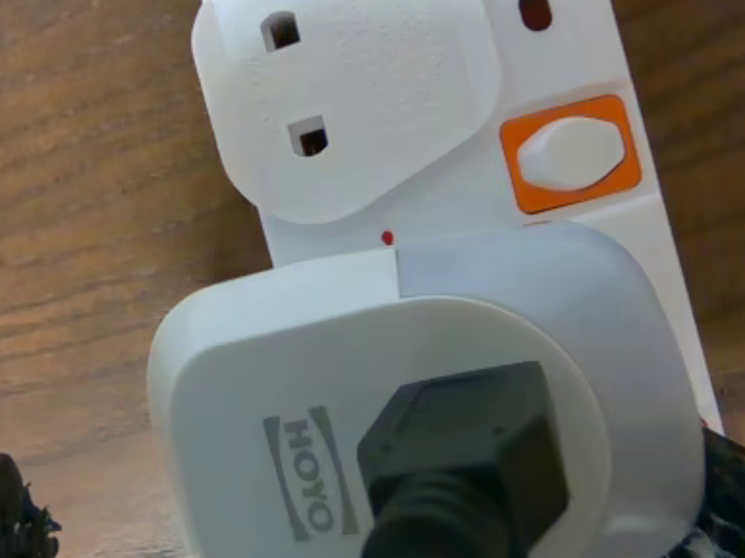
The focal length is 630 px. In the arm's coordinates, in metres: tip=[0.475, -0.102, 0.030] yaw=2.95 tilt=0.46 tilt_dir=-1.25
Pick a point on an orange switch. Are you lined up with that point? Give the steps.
Orange switch: at (572, 155)
Going straight down, the gripper lands at: (299, 491)
Gap right in the picture ≈ 0.041 m
Gap up in the picture ≈ 0.053 m
Picture right, in the arm's axes = (cos(yaw), sin(yaw)) = (cos(2.95), sin(2.95)) = (-0.982, 0.190)
Picture up, in the arm's axes = (-sin(yaw), cos(yaw)) = (-0.190, -0.982)
Move = gap right · picture right + gap up · picture up = 0.041 · (-0.982, 0.190) + 0.053 · (-0.190, -0.982) = (-0.050, -0.044) m
Goal = tip + move = (0.475, -0.102) + (-0.050, -0.044) = (0.425, -0.146) m
Distance to move = √((-0.050)² + (-0.044)²) = 0.067 m
Lined up (within 0.02 m)? 0.067 ≥ 0.02, so no
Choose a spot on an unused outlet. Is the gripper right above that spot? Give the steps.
Unused outlet: at (346, 72)
Going straight down, the gripper lands at: (299, 491)
Gap right in the picture ≈ 0.005 m
Gap up in the picture ≈ 0.066 m
Picture right, in the arm's axes = (cos(yaw), sin(yaw)) = (cos(2.95), sin(2.95)) = (-0.982, 0.190)
Picture up, in the arm's axes = (-sin(yaw), cos(yaw)) = (-0.190, -0.982)
Move = gap right · picture right + gap up · picture up = 0.005 · (-0.982, 0.190) + 0.066 · (-0.190, -0.982) = (-0.017, -0.064) m
Goal = tip + move = (0.475, -0.102) + (-0.017, -0.064) = (0.458, -0.166) m
Distance to move = √((-0.017)² + (-0.064)²) = 0.066 m
Lined up (within 0.02 m)? 0.066 ≥ 0.02, so no
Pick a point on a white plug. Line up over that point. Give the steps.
White plug: at (346, 362)
Going straight down, the gripper lands at: (299, 491)
Gap right in the picture ≈ 0.010 m
Gap up in the picture ≈ 0.023 m
Picture right, in the arm's axes = (cos(yaw), sin(yaw)) = (cos(2.95), sin(2.95)) = (-0.982, 0.190)
Picture up, in the arm's axes = (-sin(yaw), cos(yaw)) = (-0.190, -0.982)
Move = gap right · picture right + gap up · picture up = 0.010 · (-0.982, 0.190) + 0.023 · (-0.190, -0.982) = (-0.014, -0.021) m
Goal = tip + move = (0.475, -0.102) + (-0.014, -0.021) = (0.461, -0.123) m
Distance to move = √((-0.014)² + (-0.021)²) = 0.025 m
Lined up before moving (within 0.02 m)? 0.025 ≥ 0.02, so no
